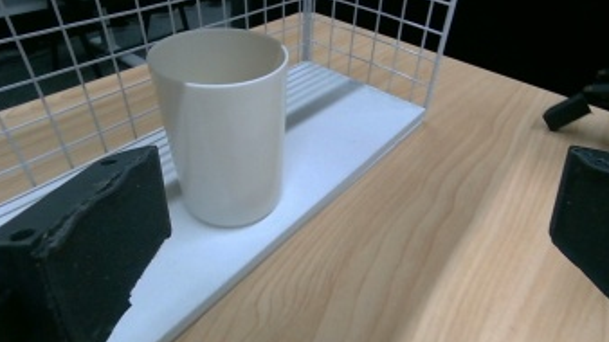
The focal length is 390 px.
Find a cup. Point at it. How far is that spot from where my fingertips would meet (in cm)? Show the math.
Where the fingertips would meet: at (367, 191), depth ≈ 11.2 cm
Cup: at (215, 65), depth ≈ 24.1 cm
Forward = object depth - fingertip depth = 24.1 - 11.2 = 12.9 cm
Right of the fingertips ≈ -8.2 cm
Down from the fingertips ≈ -7.0 cm
Distance = √(forward² + right² + down²) = √(12.9² + (-8.2)² + (-7.0)²) = 16.8 cm
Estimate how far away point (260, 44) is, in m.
0.231
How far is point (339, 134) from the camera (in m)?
0.334
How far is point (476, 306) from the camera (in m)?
0.237
